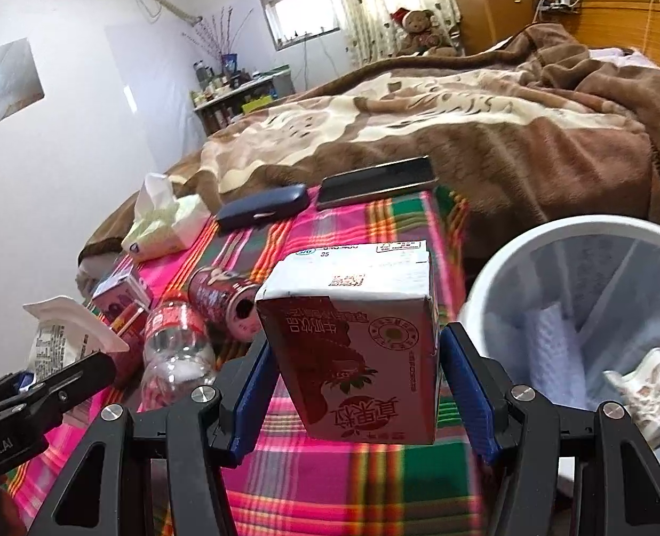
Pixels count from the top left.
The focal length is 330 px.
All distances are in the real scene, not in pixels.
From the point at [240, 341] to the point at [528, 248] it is 251mm.
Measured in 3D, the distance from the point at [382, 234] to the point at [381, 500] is 247mm.
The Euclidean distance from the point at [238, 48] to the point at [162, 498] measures 2979mm.
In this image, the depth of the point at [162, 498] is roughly 167mm.
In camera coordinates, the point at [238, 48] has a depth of 2261mm.
